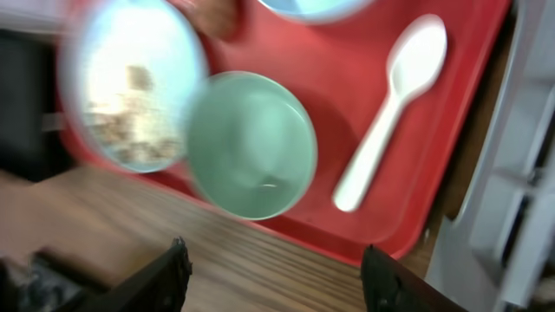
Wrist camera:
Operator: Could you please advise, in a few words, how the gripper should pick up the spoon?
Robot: Grip it gently by the handle.
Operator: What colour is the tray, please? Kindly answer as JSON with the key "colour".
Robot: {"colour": "red"}
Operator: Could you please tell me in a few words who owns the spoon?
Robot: The photo can't tell me that.
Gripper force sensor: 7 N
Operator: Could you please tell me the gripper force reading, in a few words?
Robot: 7 N
Operator: Which of these is closer to the viewer: the red tray near (347, 79) or point (139, 273)?
Robot: point (139, 273)
